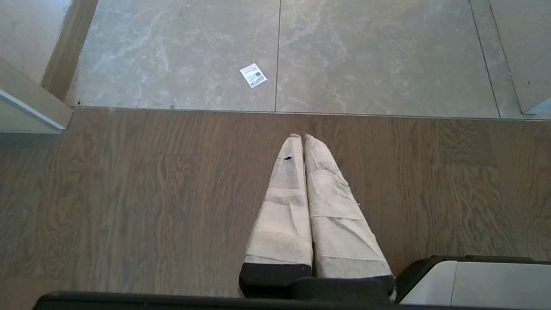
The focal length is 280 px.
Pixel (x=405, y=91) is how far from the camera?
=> 0.802 m
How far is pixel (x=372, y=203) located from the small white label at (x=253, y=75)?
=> 0.493 m
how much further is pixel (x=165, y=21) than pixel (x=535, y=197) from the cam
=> 0.217 m
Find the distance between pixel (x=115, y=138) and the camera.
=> 0.762 m
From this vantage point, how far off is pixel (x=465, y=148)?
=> 0.738 m
